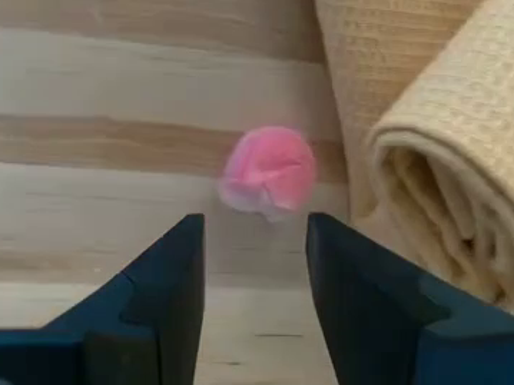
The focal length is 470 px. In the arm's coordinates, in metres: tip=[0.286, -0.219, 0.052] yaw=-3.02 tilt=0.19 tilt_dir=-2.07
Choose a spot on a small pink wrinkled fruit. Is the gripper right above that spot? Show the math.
Small pink wrinkled fruit: at (271, 168)
Where the gripper would land: (239, 188)
Gap right in the image ≈ 0.010 m
Gap up in the image ≈ 0.007 m
Image right, in the arm's axes = (cos(yaw), sin(yaw)) = (cos(-3.02), sin(-3.02)) = (-0.993, -0.121)
Image up, in the arm's axes = (-sin(yaw), cos(yaw)) = (0.121, -0.993)
Move = gap right × image right + gap up × image up = 0.010 × (-0.993, -0.121) + 0.007 × (0.121, -0.993) = (-0.009, -0.008) m
Goal = tip + move = (0.286, -0.219) + (-0.009, -0.008) = (0.277, -0.227) m
Distance to move = √((-0.009)² + (-0.008)²) = 0.012 m
Lined up (within 0.02 m)? 0.012 < 0.02, so yes
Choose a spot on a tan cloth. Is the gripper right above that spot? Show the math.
Tan cloth: at (510, 159)
Where the gripper would land: (239, 188)
Gap right in the image ≈ 0.055 m
Gap up in the image ≈ 0.019 m
Image right, in the arm's axes = (cos(yaw), sin(yaw)) = (cos(-3.02), sin(-3.02)) = (-0.993, -0.121)
Image up, in the arm's axes = (-sin(yaw), cos(yaw)) = (0.121, -0.993)
Move = gap right × image right + gap up × image up = 0.055 × (-0.993, -0.121) + 0.019 × (0.121, -0.993) = (-0.052, -0.026) m
Goal = tip + move = (0.286, -0.219) + (-0.052, -0.026) = (0.234, -0.245) m
Distance to move = √((-0.052)² + (-0.026)²) = 0.058 m
Lined up (within 0.02 m)? 0.058 ≥ 0.02, so no
